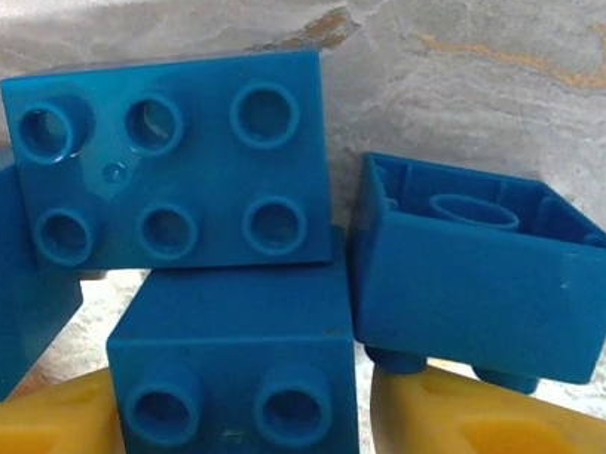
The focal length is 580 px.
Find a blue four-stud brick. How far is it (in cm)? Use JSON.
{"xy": [229, 334], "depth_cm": 7.2}
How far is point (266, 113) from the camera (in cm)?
8.2
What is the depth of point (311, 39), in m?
0.098
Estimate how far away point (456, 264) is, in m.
0.071
